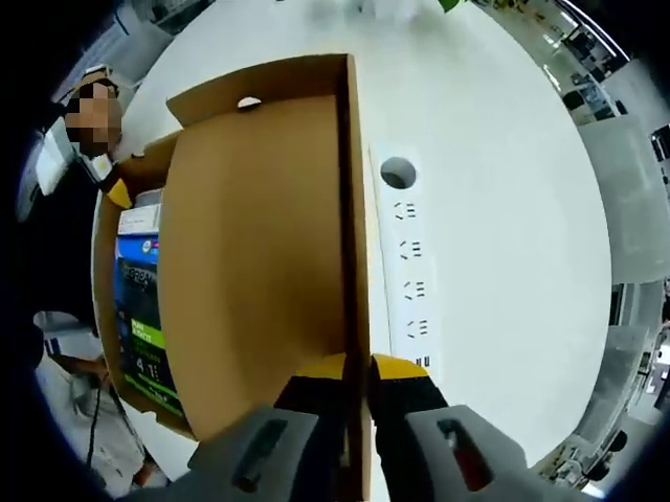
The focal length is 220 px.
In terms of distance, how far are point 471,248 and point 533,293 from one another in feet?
0.429

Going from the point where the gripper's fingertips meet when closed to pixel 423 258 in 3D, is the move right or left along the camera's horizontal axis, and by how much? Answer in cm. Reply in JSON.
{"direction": "right", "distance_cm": 6.7}

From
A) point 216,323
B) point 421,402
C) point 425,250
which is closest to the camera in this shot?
point 421,402

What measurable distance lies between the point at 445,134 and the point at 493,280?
19.6 cm

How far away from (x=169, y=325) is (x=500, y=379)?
0.376 metres

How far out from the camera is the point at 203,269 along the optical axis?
0.126 metres

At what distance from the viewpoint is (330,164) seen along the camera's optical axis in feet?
0.428

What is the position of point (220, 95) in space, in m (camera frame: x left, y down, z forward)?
(0.103, -0.128, 0.118)

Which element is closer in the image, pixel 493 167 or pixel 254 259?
pixel 254 259

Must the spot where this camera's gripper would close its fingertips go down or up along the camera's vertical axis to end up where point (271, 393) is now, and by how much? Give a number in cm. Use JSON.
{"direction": "down", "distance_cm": 3.9}

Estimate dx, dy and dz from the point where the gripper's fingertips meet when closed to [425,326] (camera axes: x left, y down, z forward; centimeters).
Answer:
(-7.0, 2.1, 8.9)

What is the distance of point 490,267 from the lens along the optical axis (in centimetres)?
22.5

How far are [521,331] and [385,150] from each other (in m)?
0.297

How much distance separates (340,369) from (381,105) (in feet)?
0.961

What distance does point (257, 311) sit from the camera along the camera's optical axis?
0.410ft

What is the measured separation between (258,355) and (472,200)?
26.8 centimetres

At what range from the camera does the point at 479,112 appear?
24.5 centimetres

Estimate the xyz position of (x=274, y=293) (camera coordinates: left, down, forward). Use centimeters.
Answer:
(4.4, 2.3, 12.5)

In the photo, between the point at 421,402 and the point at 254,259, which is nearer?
the point at 421,402

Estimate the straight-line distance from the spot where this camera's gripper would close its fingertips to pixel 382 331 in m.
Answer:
0.093

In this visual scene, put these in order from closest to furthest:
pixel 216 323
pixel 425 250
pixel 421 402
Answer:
pixel 421 402, pixel 216 323, pixel 425 250

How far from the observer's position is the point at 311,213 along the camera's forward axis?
128mm

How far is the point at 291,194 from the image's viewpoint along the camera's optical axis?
0.129m

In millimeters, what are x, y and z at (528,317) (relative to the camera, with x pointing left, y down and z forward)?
(-247, 86, 221)

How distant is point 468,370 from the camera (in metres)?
0.213

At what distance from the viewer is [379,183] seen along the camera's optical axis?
22.8 centimetres
